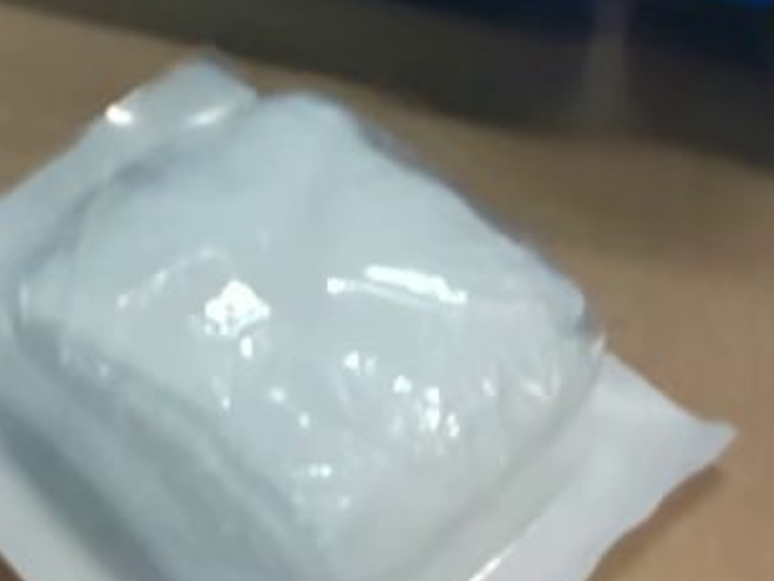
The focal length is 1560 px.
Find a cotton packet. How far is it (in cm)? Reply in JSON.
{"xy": [295, 435], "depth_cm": 15.0}
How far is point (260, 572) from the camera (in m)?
0.148
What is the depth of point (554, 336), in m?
0.160
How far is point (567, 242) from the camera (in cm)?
20.4
